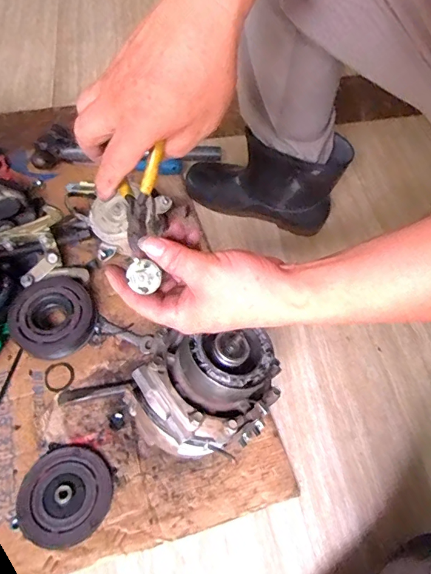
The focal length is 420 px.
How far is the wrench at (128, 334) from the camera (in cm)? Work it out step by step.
Edge pixels: (96, 324), (152, 346)
True size across the line of sight ≈ 8.4 cm
Size in pixels = √((152 − 96)² + (346 − 324)²) = 60 px
Distance from the camera = focal length × true size ÷ size in pixels = 420 × 8.4 ÷ 60 = 58.8 cm
